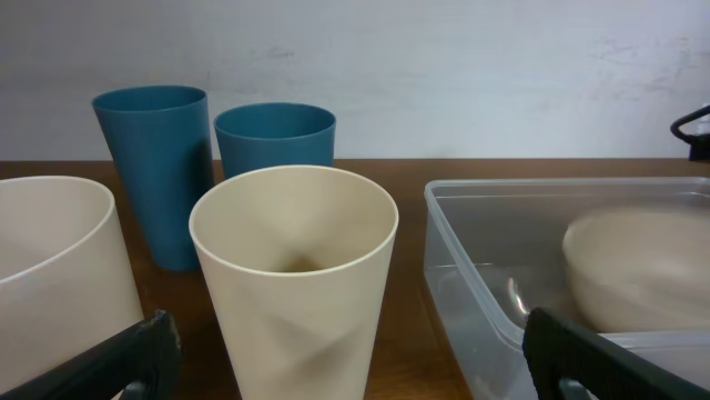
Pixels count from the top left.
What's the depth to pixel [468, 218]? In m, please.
0.357m.

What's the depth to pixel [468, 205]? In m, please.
0.350m.

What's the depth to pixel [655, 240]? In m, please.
0.355m.

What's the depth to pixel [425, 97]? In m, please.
0.614m.

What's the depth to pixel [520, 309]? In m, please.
0.342m.

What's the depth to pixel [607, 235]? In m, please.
0.356m.

